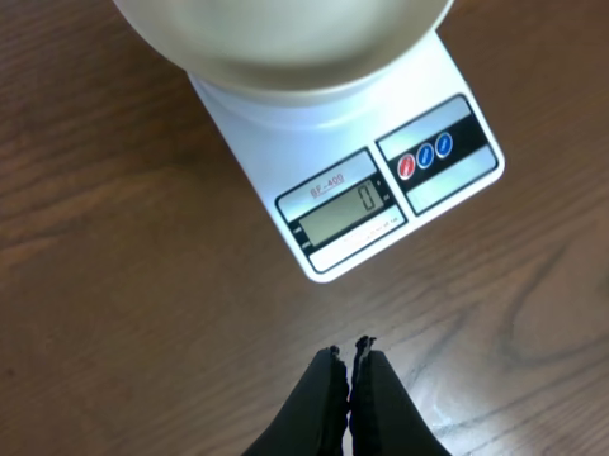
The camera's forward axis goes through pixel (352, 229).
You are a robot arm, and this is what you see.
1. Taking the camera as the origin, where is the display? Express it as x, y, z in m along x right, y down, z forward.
(-0.014, -0.005, 0.258)
